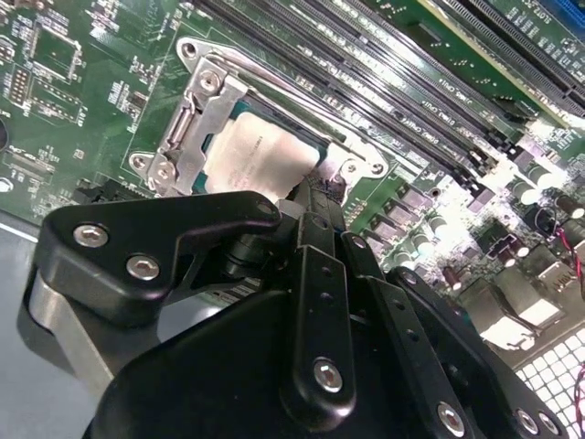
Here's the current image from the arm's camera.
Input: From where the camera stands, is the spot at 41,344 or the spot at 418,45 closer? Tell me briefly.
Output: The spot at 41,344.
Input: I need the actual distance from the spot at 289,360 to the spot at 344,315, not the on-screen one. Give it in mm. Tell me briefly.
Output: They're about 20 mm apart.
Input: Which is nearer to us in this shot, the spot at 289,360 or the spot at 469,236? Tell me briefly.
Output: Should be the spot at 289,360.
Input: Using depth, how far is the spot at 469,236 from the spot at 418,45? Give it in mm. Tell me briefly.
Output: It's about 100 mm.
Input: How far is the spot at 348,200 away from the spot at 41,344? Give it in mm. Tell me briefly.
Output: That's roughly 133 mm.
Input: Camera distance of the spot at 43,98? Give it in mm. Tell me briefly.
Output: Roughly 152 mm from the viewpoint.
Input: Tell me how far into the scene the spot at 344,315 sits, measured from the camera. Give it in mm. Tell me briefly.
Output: Roughly 80 mm.
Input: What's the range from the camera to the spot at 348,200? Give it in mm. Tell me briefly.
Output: 176 mm or so.
